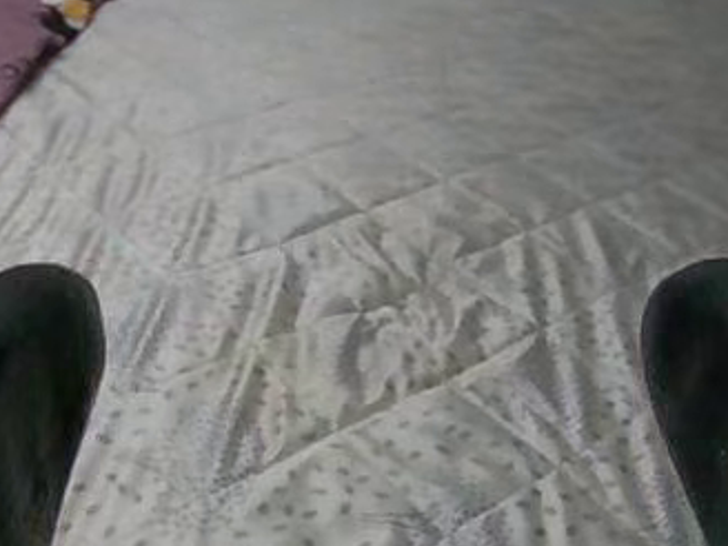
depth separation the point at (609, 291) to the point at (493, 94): 26.2 centimetres
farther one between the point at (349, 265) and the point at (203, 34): the point at (203, 34)
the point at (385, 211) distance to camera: 77.3 centimetres
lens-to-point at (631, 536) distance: 53.1 centimetres
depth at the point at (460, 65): 103.9 centimetres
